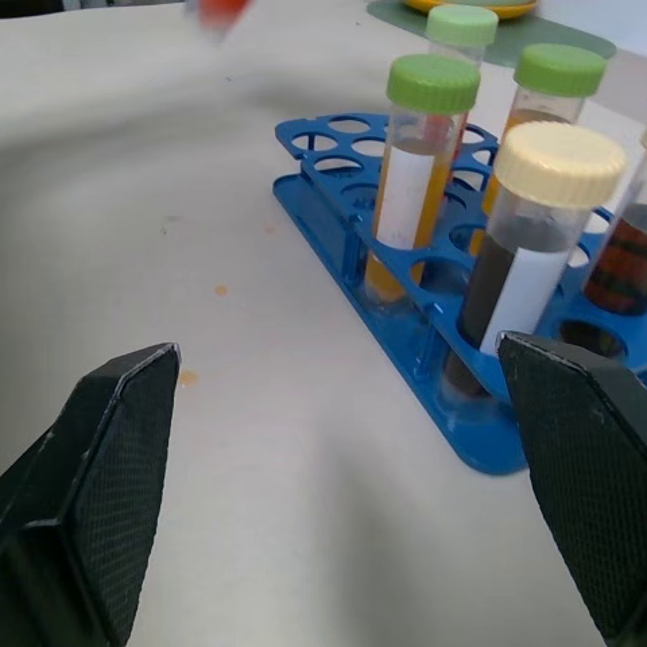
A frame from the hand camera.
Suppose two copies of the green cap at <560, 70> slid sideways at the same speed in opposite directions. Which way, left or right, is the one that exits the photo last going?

Left

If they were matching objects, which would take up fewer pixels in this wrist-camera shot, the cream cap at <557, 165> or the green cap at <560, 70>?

The green cap

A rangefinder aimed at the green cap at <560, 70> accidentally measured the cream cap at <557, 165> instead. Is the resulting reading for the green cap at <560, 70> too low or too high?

Too low

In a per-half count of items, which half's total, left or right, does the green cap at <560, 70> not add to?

Left

